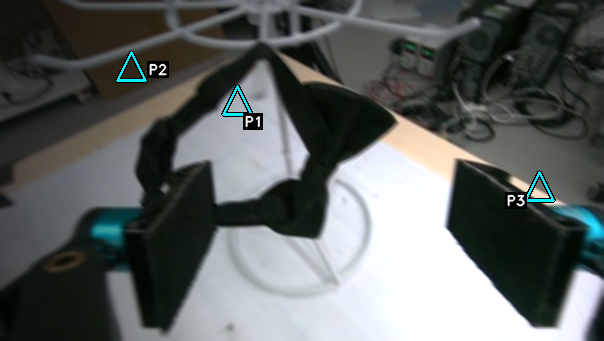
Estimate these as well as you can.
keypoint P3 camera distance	112cm.
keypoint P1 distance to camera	47cm.
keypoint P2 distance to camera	170cm.
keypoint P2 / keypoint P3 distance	192cm.
